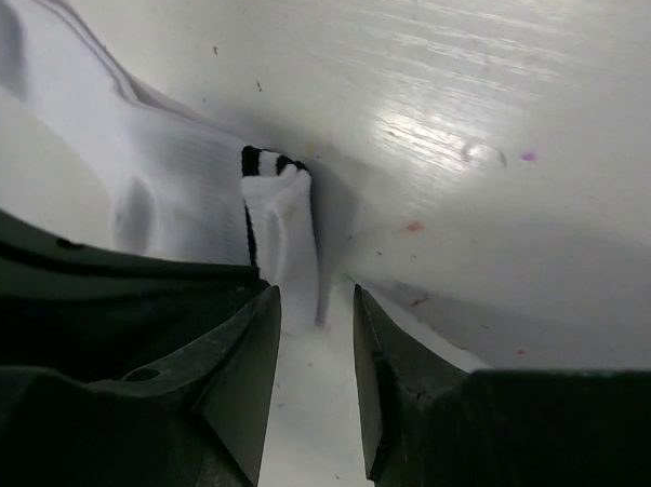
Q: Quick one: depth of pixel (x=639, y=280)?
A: about 10.1 cm
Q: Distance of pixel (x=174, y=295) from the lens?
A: about 16.0 cm
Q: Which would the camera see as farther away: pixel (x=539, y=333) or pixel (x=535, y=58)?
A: pixel (x=539, y=333)
